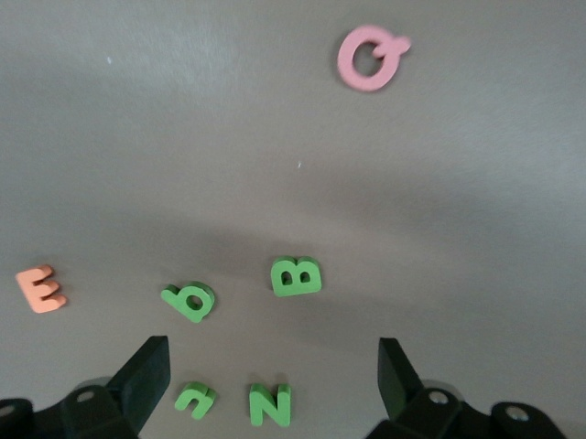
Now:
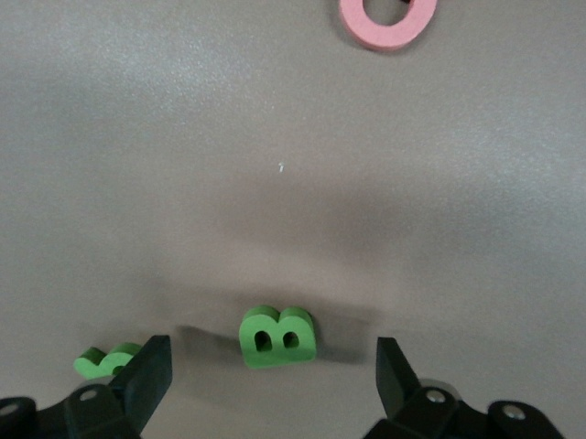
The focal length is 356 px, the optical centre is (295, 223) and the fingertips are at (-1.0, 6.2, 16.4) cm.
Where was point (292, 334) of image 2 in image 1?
[306, 273]
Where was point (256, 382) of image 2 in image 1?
[281, 305]
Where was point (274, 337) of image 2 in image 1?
[293, 275]
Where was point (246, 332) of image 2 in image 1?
[275, 272]
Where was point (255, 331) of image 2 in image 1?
[281, 271]
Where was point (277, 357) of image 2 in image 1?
[296, 288]
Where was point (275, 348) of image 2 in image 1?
[294, 283]
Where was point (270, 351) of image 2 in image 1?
[291, 285]
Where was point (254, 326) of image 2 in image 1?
[280, 268]
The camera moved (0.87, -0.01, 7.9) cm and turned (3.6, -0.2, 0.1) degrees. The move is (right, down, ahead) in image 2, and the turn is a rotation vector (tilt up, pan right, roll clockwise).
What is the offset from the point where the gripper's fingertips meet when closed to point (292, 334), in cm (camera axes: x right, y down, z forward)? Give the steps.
Same point in image 1: (306, 273)
Lens distortion: small
Corrected for the turn = (306, 273) rotated by (-3.6, 0.2, -0.1) degrees = (307, 296)
Parallax in y = 296 - 334 = -38 px
Pixels from centre = 296 - 223 = 73 px
Depth = (focal length * move down - pixels from centre * move ahead) / parallax = (356 * (-0.01) - 73 * 7.9) / (-38) = (-3.56 - 576.7) / (-38) = -580.26 / (-38) = 15.3 cm
Right of the camera = (x - centre x) * depth / focal length = (292 - 295) * 15.3 / 356 = -0.1 cm
Down from the camera = (y - centre y) * depth / focal length = (334 - 223) * 15.3 / 356 = 4.8 cm
From the fingertips = (right, down, depth) - fingertips = (-0.1, 4.8, 15.3) - (-1.0, 6.2, 16.4) = (0.9, -1.4, -1.1) cm
Is that point where the fingertips would close? maybe
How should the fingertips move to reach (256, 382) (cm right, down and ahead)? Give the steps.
Same point in image 1: (281, 305)
Lens distortion: small
Corrected for the turn = (281, 305) rotated by (-3.6, 0.2, -0.1) degrees = (282, 329)
Parallax in y = 329 - 382 = -53 px
Pixels from centre = 329 - 223 = 106 px
Depth = (focal length * move down - pixels from centre * move ahead) / parallax = (356 * (-0.01) - 106 * 7.9) / (-53) = (-3.56 - 837.4) / (-53) = -840.96 / (-53) = 15.9 cm
Right of the camera = (x - centre x) * depth / focal length = (256 - 295) * 15.9 / 356 = -1.7 cm
Down from the camera = (y - centre y) * depth / focal length = (382 - 223) * 15.9 / 356 = 7.1 cm
From the fingertips = (right, down, depth) - fingertips = (-1.7, 7.1, 15.9) - (-1.0, 6.2, 16.4) = (-0.7, 0.9, -0.5) cm
Is that point where the fingertips would close? yes
